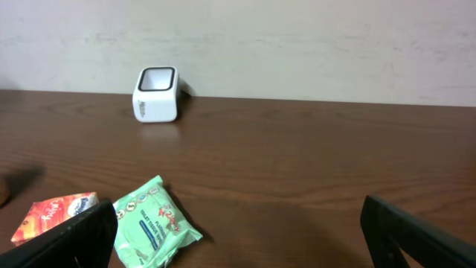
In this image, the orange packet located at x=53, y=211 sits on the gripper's left.
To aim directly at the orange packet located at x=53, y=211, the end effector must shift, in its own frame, down.
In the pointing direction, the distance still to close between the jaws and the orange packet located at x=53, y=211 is 13.7cm.
